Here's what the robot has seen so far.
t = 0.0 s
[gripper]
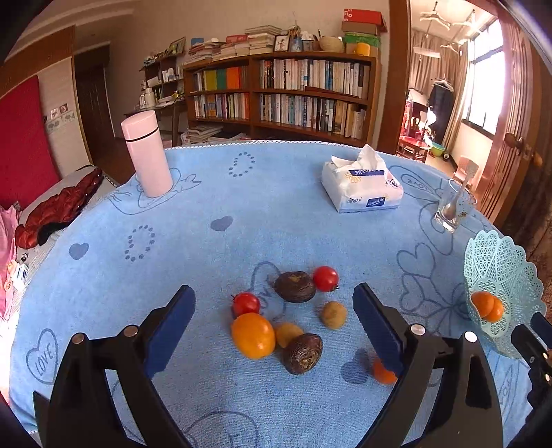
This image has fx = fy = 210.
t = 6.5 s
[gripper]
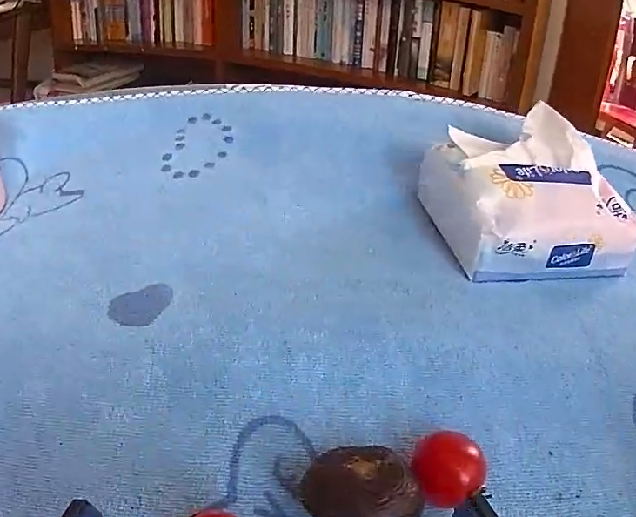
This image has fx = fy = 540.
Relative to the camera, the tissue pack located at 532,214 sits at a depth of 281 millimetres.
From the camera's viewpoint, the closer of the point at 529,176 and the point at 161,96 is the point at 529,176.
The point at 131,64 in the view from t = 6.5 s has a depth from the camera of 1727 millimetres.
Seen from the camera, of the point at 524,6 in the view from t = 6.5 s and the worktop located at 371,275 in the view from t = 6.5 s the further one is the point at 524,6 in the view from t = 6.5 s.
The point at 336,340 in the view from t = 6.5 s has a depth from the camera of 244 millimetres.
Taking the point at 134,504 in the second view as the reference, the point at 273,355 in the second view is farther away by 63 millimetres.
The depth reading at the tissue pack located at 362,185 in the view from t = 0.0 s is 302 millimetres.
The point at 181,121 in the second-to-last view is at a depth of 1797 millimetres.
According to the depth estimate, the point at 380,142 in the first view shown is 1194 millimetres from the camera.
